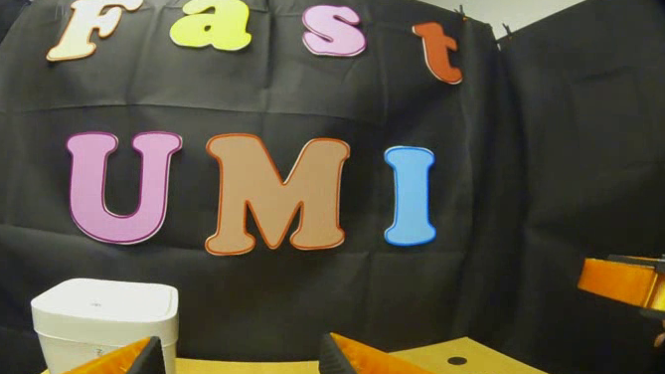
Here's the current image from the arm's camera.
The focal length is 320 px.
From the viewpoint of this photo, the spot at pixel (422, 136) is 82.0 cm away.
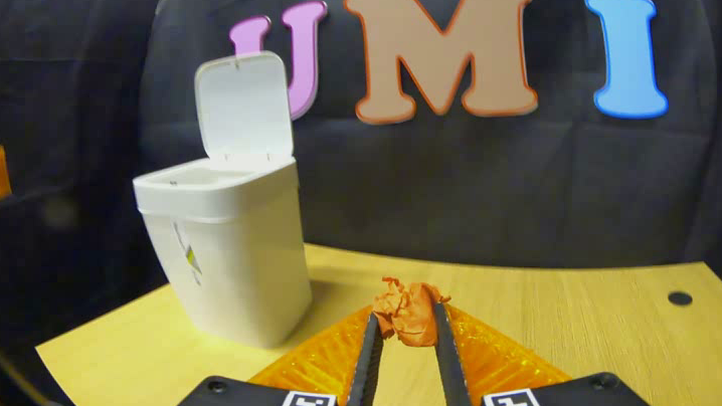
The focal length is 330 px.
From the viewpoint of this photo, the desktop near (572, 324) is 40.1 cm away.
